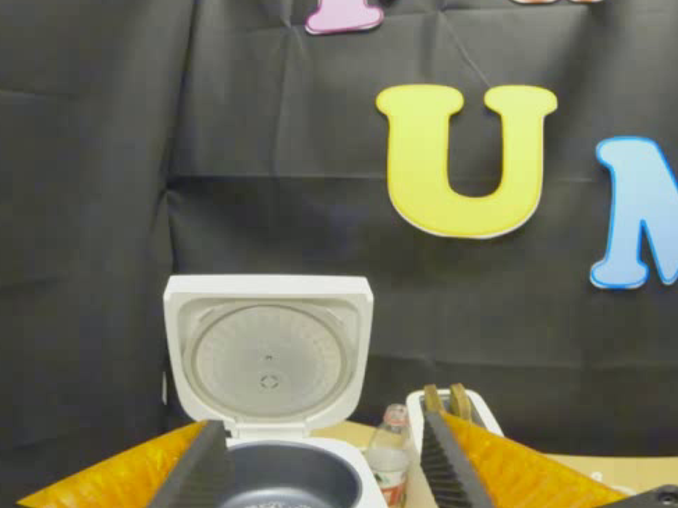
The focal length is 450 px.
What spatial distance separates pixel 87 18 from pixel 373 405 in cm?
119.6

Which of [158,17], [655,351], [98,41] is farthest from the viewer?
[158,17]

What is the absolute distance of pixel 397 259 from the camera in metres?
0.90

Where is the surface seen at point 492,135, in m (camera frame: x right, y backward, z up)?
(0.300, -0.799, 0.256)

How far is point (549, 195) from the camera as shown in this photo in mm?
768

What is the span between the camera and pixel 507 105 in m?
0.77

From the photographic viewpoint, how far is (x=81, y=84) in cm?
78.5

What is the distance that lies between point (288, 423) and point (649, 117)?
87.5cm

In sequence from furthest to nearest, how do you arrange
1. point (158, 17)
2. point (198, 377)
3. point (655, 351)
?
point (158, 17) → point (655, 351) → point (198, 377)

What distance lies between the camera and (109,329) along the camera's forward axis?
88.2 cm

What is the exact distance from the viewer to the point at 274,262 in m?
0.99

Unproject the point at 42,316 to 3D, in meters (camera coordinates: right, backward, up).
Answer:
(-0.592, -0.742, -0.155)

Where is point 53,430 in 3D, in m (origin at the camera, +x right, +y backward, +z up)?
(-0.603, -0.739, -0.447)

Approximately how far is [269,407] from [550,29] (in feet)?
3.09

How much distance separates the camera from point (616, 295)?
731 millimetres

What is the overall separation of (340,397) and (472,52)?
77.9cm

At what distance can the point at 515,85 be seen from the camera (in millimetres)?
767

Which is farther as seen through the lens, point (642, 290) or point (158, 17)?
point (158, 17)

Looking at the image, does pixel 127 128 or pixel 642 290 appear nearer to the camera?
pixel 642 290

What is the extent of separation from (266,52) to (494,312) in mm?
862

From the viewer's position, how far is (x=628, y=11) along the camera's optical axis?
0.64m

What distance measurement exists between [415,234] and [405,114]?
0.909 ft

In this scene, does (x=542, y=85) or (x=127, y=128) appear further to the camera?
(x=127, y=128)
